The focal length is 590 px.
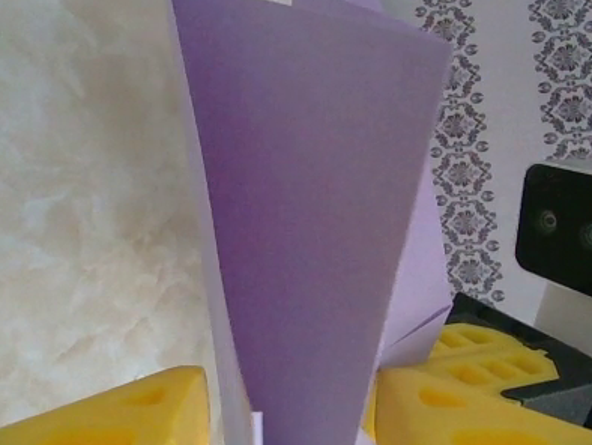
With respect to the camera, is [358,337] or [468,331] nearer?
[358,337]

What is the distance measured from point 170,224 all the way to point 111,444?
0.842 feet

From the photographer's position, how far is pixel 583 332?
8.21 inches

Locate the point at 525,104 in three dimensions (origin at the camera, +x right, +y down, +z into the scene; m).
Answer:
(0.269, -0.139, 0.687)

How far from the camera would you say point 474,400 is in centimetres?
8.1

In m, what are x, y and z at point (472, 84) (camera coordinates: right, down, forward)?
(0.214, -0.167, 0.710)

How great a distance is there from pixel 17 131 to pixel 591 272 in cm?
22.3

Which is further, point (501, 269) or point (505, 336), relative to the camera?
point (501, 269)

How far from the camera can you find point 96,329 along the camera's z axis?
27.2 centimetres

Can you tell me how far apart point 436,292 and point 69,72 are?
0.196 meters

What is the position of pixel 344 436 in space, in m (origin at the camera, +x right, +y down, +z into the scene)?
(0.008, 0.033, 0.095)

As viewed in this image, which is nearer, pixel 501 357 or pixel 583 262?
pixel 501 357

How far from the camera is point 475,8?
0.703 meters

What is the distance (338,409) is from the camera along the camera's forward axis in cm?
9.5

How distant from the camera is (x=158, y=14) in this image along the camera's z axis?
1.071 feet

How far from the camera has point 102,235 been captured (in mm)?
278

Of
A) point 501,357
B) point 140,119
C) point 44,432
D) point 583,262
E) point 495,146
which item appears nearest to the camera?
point 44,432

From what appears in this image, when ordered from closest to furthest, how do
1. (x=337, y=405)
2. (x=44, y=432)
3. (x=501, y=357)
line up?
(x=44, y=432) < (x=337, y=405) < (x=501, y=357)

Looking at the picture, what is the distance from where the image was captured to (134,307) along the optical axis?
29.5 cm

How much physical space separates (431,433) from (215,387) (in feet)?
0.974

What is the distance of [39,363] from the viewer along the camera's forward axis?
9.56 inches

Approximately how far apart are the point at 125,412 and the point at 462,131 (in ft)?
2.276

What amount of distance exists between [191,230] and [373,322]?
263mm
